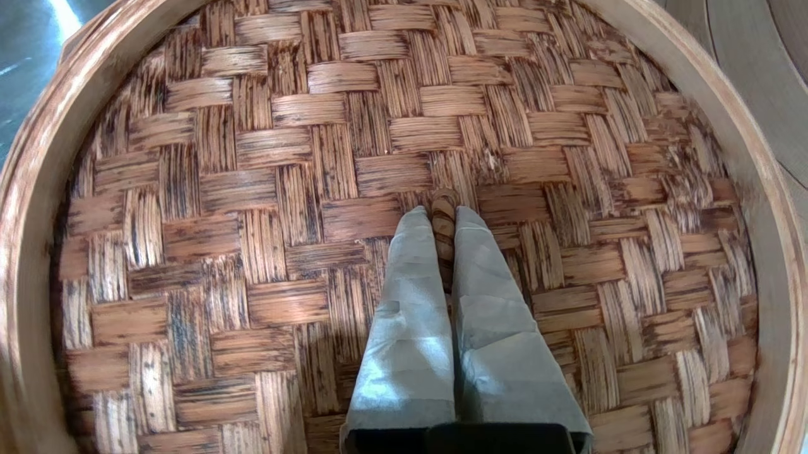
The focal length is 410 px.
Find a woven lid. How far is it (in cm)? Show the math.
Location: (307, 109)
Opposite edges: (58, 226), (743, 226)
Span in the image = 743 - 58 = 685 px
Physical span ~ 24.4 cm
Depth = focal length * physical span / span in the image = 410 * 24.4 / 685 = 14.6 cm
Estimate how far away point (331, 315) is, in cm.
13.1
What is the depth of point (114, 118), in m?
0.141
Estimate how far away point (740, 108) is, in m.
0.158
